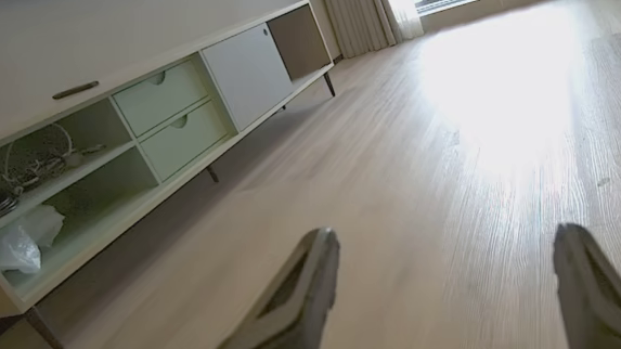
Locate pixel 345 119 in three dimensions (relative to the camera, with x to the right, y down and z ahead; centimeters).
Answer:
(14.9, -23.1, 230.3)

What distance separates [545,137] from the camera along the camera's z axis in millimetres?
1377

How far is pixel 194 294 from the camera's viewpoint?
4.599ft

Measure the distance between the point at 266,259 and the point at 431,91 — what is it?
1.142m

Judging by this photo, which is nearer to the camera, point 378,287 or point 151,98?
point 378,287

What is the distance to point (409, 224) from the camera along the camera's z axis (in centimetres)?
126.0

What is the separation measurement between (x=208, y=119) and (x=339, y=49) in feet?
6.460

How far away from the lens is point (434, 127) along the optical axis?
5.854 feet

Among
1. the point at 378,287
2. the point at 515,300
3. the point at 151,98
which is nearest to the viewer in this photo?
the point at 515,300

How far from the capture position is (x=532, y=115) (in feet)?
5.043

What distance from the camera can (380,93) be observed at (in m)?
2.478

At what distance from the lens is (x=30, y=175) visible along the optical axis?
1532 millimetres

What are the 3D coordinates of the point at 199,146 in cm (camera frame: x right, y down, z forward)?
(-34.4, -9.1, 186.5)

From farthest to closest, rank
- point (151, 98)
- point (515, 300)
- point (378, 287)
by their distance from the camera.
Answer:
point (151, 98) → point (378, 287) → point (515, 300)

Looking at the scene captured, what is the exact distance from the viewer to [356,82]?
9.459 ft

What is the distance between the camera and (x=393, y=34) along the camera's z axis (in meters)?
3.500

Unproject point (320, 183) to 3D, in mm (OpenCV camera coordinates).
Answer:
(35, 30, 1738)

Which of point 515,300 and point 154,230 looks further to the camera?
point 154,230

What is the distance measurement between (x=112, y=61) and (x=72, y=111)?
24.08 inches

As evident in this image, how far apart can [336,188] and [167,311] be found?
0.561m

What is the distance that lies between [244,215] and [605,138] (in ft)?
3.550

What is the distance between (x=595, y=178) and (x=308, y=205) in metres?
0.816

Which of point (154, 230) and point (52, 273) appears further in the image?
point (154, 230)
